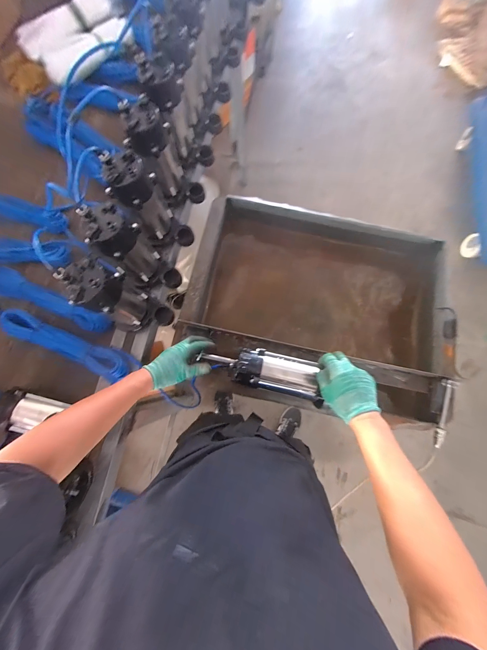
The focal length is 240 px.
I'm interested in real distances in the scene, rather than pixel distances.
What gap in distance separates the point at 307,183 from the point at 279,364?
144.0 cm

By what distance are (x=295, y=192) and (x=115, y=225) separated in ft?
4.536

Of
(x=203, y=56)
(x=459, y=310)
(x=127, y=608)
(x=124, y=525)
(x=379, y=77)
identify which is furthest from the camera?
(x=379, y=77)

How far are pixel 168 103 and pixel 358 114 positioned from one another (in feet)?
5.442

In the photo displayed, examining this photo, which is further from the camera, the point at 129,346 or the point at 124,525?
the point at 129,346

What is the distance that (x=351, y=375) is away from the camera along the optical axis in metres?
0.456

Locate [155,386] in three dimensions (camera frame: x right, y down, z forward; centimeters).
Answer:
(-18.4, 12.8, 50.3)

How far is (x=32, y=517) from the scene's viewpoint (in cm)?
27.9

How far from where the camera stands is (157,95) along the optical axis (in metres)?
0.579

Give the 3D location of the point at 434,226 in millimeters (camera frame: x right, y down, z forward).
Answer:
(1248, -645, 1579)

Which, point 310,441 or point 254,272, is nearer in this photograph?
point 254,272

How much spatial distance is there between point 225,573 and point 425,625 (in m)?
0.270

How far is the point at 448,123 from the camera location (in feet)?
4.860

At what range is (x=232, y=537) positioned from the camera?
0.224 metres

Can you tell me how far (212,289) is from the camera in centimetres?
81.7

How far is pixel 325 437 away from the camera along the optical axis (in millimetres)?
1306

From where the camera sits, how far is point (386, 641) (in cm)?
20.2

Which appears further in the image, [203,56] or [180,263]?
[180,263]

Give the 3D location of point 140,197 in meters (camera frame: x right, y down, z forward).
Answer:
(-0.231, -0.287, 0.542)

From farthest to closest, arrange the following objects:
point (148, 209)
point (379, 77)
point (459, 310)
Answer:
1. point (379, 77)
2. point (459, 310)
3. point (148, 209)

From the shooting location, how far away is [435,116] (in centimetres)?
148.8

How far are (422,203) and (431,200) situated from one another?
64 millimetres

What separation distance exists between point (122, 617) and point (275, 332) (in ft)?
2.326
